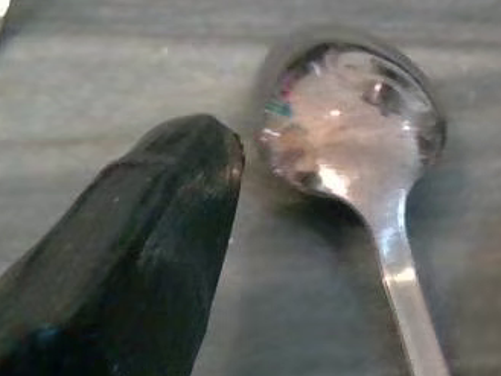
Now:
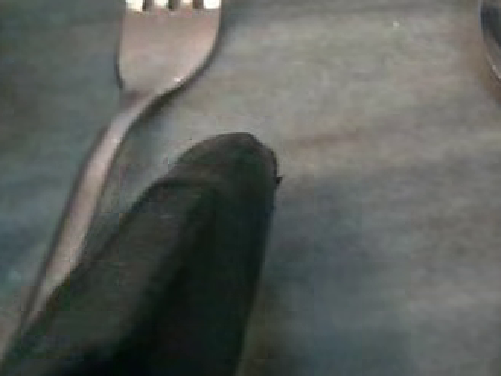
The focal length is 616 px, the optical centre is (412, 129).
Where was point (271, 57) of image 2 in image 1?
[42, 66]
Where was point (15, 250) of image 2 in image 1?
out of view
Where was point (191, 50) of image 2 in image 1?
out of view
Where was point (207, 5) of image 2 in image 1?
out of view
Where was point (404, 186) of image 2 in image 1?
hidden
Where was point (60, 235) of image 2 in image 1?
out of view
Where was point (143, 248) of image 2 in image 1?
on the gripper
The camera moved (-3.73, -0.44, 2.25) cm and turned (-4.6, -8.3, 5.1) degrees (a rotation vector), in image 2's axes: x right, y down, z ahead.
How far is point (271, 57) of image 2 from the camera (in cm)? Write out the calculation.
Match in image 1: (42, 66)
Lens distortion: small
With the camera's turn undone = (42, 66) rotated by (4.6, 8.3, -5.1) degrees = (146, 49)
Disparity in x = 146 − 271 = -125 px
Pixels from centre = 146 − 412 = -266 px
Depth = (focal length × move right − pixels from centre × move ahead) / disparity = (616 × (-3.73) − (-266) × 2.25) / (-125) = (-2297.68 − (-598.5)) / (-125) = -1699.18 / (-125) = 13.6 cm
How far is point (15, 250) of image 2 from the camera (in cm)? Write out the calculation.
Match in image 1: out of view, so can't triangulate
Depth ≈ 11.1 cm
